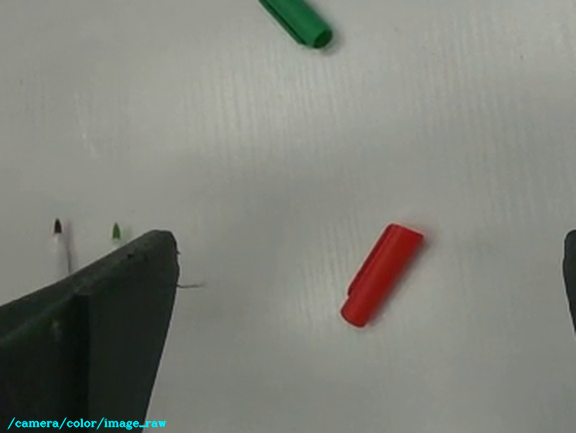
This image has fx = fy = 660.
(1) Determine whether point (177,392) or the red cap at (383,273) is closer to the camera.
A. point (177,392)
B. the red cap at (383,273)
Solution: B
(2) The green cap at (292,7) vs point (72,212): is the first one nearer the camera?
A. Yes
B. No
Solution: A
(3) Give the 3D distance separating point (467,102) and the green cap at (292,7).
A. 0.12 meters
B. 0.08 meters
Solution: B
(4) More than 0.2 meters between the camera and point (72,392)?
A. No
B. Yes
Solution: A
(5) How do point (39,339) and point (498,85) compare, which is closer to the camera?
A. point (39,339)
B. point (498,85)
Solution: A
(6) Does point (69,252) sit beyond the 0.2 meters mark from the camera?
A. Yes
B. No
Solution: A
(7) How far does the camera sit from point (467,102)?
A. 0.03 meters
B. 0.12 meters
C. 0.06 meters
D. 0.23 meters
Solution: D
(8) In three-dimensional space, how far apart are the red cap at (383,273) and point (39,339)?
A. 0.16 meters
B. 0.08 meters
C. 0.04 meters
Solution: A
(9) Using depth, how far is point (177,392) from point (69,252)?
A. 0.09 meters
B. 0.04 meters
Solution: A
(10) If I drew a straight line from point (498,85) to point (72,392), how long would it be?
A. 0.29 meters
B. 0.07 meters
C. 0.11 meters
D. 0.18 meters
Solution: D
